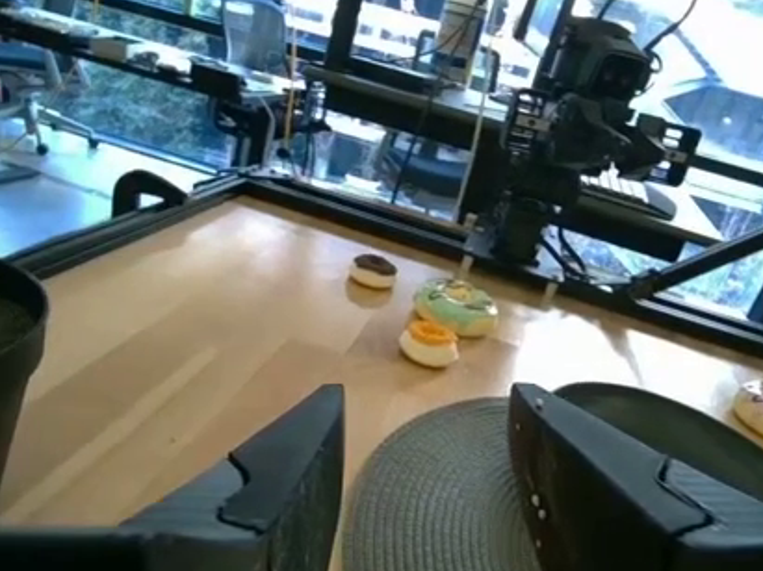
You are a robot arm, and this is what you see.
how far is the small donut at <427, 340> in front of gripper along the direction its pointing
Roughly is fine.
~37 cm.
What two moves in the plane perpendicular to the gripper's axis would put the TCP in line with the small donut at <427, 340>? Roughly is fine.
Right by 3 cm, down by 14 cm.
